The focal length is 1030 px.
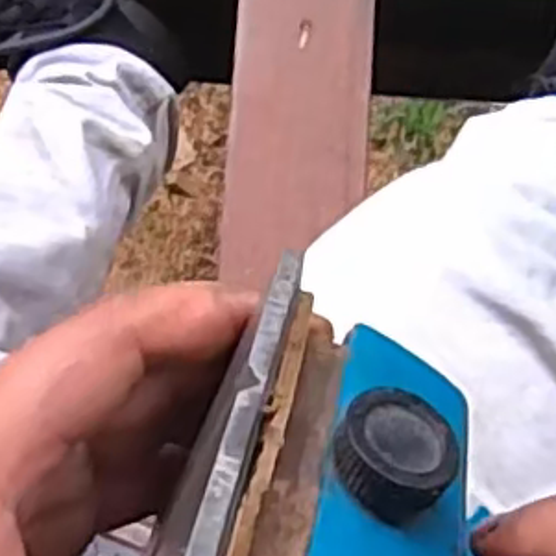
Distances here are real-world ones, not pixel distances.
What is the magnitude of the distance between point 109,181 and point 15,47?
0.145 m

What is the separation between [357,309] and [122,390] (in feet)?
0.447

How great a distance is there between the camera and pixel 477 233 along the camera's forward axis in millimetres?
333

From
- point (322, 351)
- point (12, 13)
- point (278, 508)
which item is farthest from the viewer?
point (12, 13)

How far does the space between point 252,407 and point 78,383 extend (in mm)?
47

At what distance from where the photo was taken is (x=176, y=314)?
20.7 cm

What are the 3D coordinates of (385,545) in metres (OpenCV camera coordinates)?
(0.017, 0.043, 0.171)

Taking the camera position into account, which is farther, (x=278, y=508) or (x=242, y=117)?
(x=242, y=117)

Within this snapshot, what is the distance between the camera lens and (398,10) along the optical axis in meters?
0.846

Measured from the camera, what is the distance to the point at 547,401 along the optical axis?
0.318 metres

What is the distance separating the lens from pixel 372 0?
66.9 centimetres

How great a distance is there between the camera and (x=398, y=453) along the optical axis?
0.563ft

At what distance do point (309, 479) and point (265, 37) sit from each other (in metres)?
0.530

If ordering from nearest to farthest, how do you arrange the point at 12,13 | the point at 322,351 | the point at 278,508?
1. the point at 278,508
2. the point at 322,351
3. the point at 12,13

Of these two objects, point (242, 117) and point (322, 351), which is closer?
point (322, 351)

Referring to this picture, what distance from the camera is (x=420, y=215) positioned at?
346mm

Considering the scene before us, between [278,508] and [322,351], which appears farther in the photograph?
[322,351]

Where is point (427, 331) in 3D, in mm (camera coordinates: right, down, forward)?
(46, 16, 318)

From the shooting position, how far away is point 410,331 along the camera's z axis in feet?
1.044

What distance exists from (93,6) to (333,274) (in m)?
0.381

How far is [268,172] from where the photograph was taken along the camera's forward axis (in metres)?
0.659

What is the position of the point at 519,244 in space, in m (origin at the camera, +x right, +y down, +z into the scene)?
(0.079, -0.011, 0.339)

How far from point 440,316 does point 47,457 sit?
0.515ft
